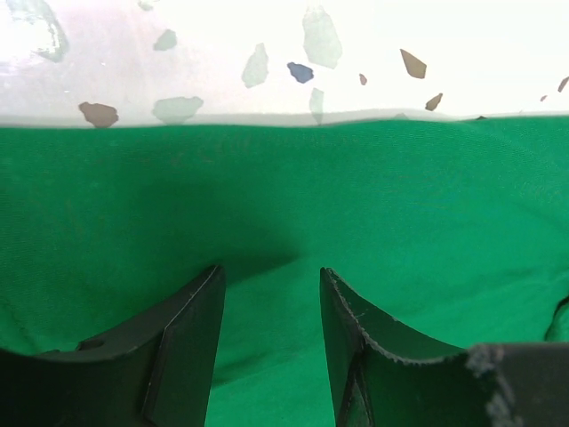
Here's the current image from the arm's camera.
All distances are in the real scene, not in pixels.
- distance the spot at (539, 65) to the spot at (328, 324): 176 millimetres
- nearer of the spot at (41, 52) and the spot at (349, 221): The spot at (41, 52)
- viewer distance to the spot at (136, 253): 130 millimetres
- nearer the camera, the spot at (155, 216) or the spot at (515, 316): The spot at (155, 216)
